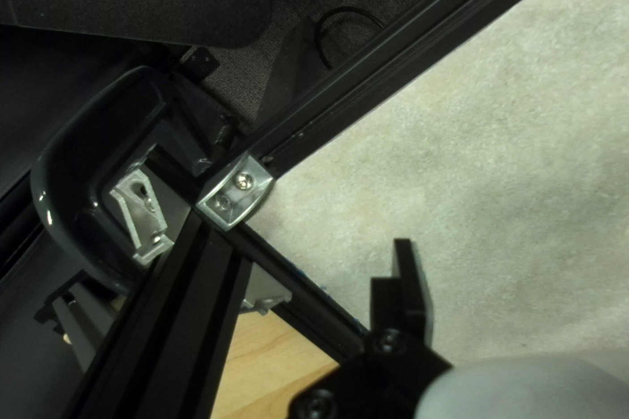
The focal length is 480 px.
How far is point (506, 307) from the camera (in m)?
0.286
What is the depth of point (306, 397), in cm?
9.7
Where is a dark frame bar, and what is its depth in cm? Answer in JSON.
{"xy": [150, 358], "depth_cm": 16.2}
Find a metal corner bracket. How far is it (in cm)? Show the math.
Position in the image: (236, 191)
Opposite edges: (212, 220), (260, 164)
Apparent size = √((260 − 212)² + (220 − 164)²) = 74 px
Actual size ≈ 3.5 cm
Depth = focal length × actual size / apparent size = 480 × 3.5 / 74 = 22.7 cm
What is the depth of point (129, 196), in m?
0.207
